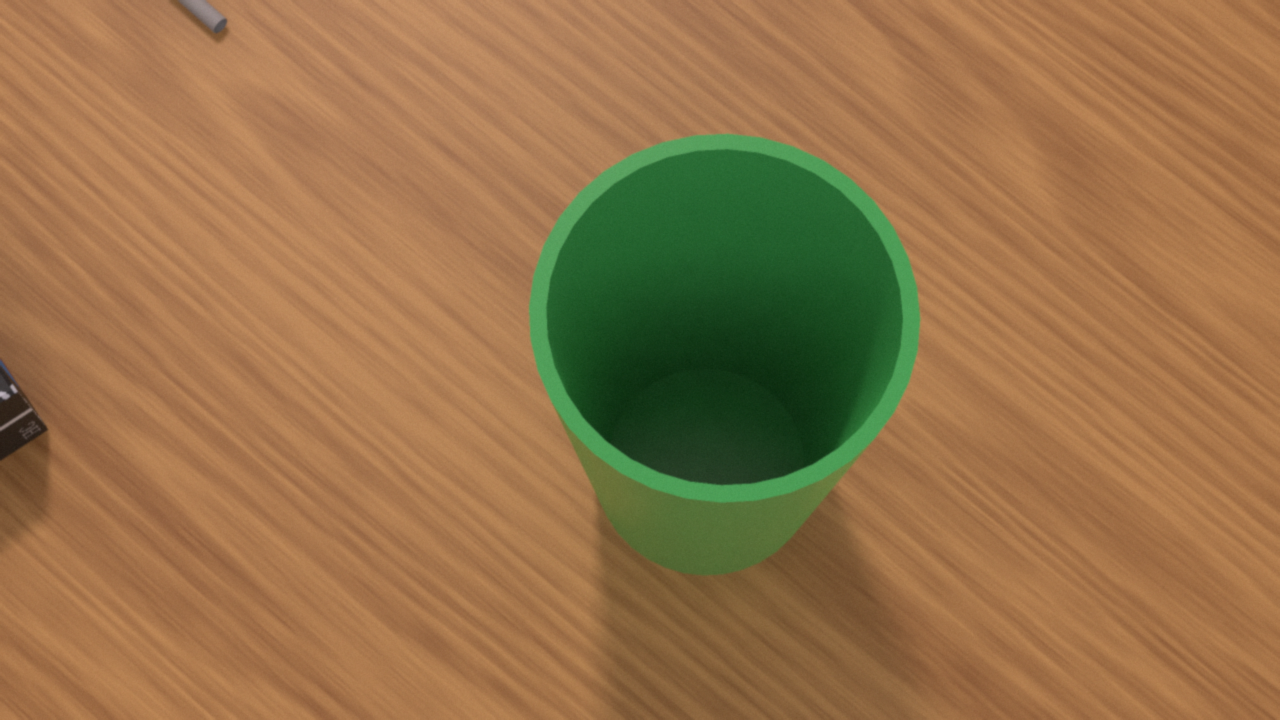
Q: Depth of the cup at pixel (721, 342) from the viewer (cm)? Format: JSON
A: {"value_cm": 47.9}
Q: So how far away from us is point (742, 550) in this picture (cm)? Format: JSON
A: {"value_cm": 44.9}
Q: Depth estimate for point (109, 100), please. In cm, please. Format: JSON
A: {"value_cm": 51.5}
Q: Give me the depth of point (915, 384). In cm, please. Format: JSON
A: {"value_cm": 49.5}
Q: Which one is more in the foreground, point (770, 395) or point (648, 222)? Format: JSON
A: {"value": "point (648, 222)"}
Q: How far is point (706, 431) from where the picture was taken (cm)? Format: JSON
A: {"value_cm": 48.7}
